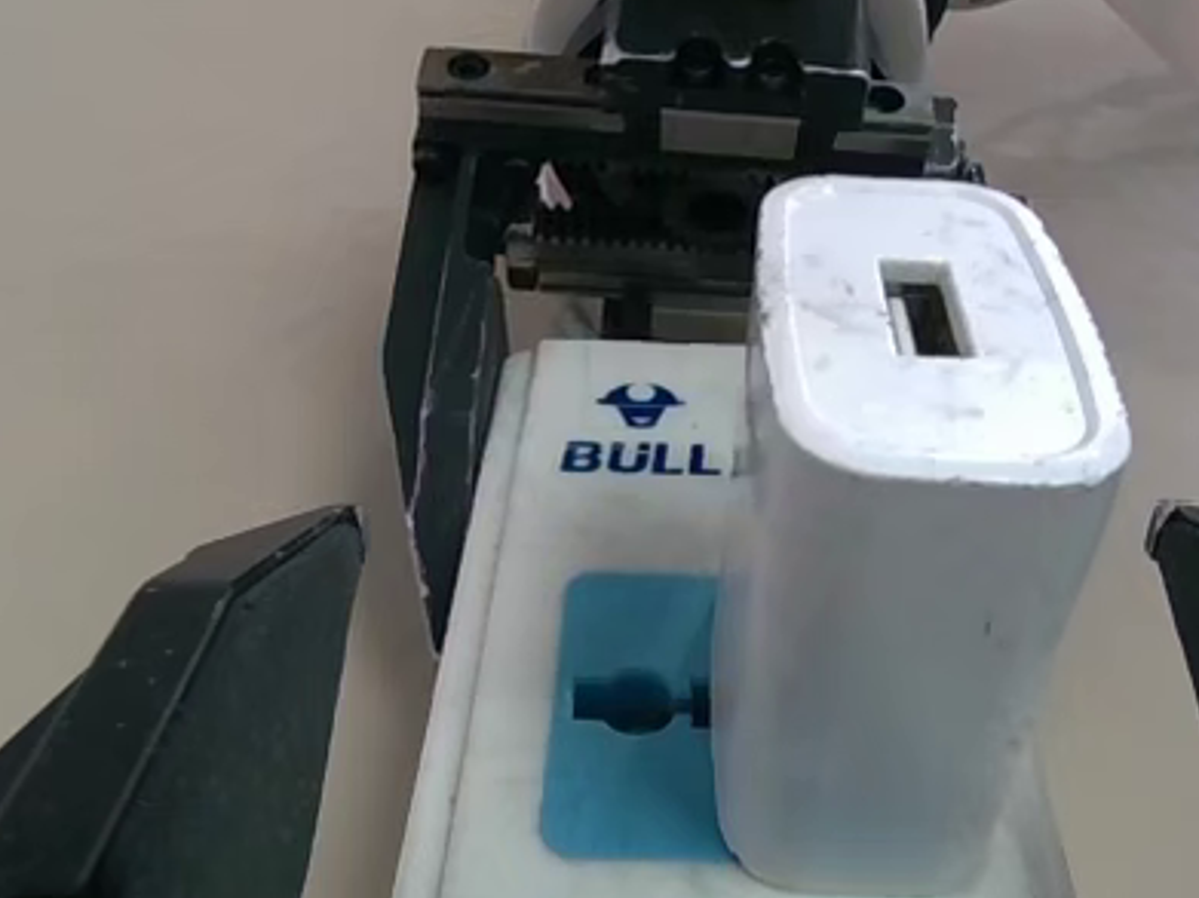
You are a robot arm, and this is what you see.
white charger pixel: (903, 531)
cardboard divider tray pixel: No cardboard divider tray visible
